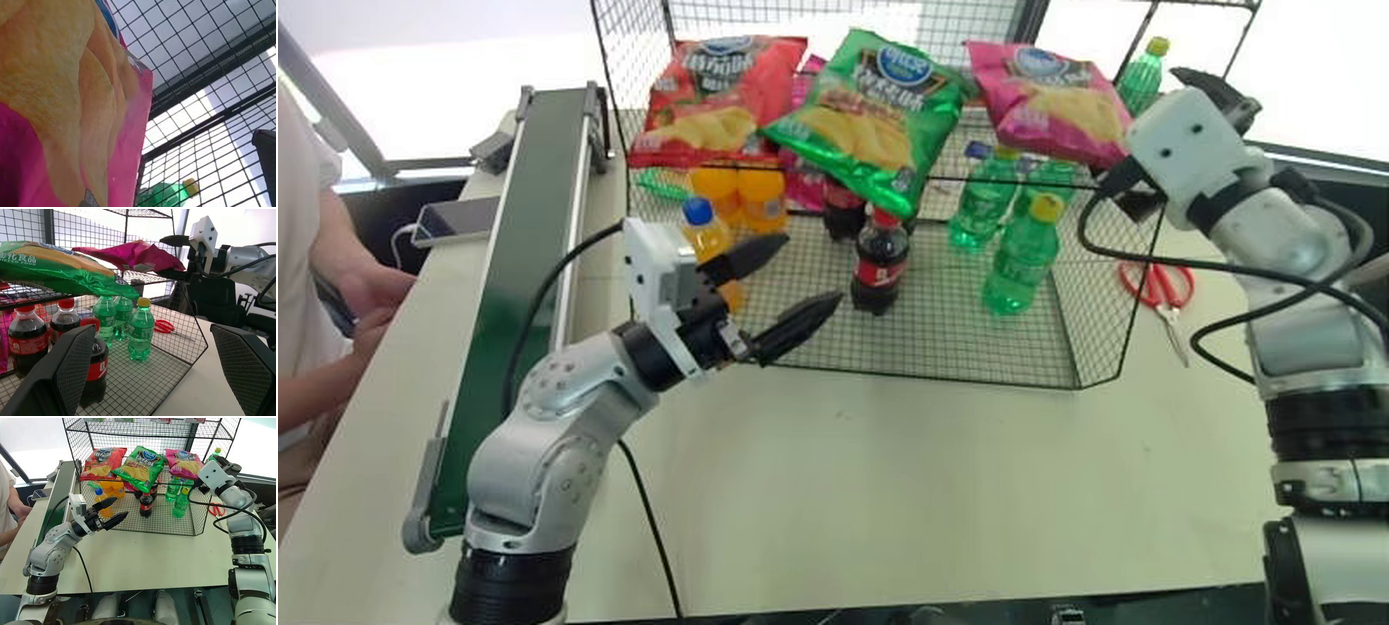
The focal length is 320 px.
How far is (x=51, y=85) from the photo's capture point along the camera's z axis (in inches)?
3.06

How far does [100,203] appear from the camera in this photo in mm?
84

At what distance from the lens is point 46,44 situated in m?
0.081

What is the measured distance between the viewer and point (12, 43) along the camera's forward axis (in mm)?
71

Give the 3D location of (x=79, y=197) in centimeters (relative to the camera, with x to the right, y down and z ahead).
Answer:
(-1.4, 2.3, 7.5)

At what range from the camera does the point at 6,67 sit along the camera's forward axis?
0.223 ft

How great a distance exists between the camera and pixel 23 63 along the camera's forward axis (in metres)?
0.072

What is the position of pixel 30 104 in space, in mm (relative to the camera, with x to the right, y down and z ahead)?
(-24, 0, 71)

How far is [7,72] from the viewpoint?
6.8cm

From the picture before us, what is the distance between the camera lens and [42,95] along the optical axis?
2.94 inches

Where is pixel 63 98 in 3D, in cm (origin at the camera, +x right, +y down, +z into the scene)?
(-1.9, -0.1, 8.1)

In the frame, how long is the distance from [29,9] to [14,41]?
0.017 m

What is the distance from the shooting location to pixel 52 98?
0.077 meters
